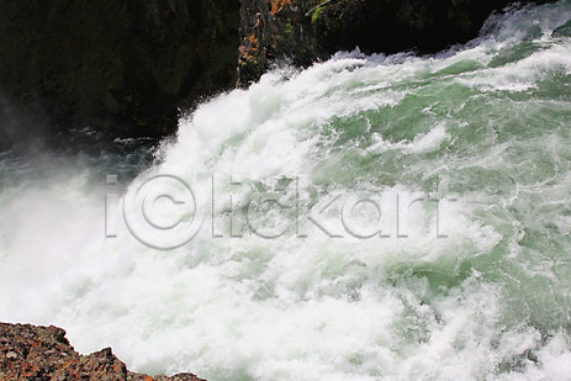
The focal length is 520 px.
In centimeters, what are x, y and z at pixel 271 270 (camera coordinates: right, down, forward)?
(-18, 108, 688)

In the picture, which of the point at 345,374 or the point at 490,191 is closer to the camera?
the point at 345,374

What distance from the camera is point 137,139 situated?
14.3 meters

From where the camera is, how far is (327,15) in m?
10.8

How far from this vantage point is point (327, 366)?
5450mm

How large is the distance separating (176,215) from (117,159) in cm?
530

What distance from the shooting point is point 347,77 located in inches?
405

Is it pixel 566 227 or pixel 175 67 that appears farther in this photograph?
pixel 175 67

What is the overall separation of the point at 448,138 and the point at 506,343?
3.49 m

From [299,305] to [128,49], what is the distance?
11.2 meters

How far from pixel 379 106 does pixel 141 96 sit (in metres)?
8.14

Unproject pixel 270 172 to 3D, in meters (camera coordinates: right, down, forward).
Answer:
(-0.25, -0.31, 8.75)

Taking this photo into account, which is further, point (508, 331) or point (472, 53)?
point (472, 53)

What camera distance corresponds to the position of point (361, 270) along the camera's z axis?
20.8 ft

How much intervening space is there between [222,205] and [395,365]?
14.4ft

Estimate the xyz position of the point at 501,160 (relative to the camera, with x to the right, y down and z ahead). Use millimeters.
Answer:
(2981, -406, 7169)

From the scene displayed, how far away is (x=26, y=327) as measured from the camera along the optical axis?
15.4 feet

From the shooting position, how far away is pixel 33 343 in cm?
434

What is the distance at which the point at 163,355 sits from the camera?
20.3ft

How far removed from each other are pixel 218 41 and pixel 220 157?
4.73 metres

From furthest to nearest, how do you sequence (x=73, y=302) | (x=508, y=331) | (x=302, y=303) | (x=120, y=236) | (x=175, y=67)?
(x=175, y=67) → (x=120, y=236) → (x=73, y=302) → (x=302, y=303) → (x=508, y=331)

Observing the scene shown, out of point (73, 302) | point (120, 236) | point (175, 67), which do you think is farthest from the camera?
point (175, 67)

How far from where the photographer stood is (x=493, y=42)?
9565mm
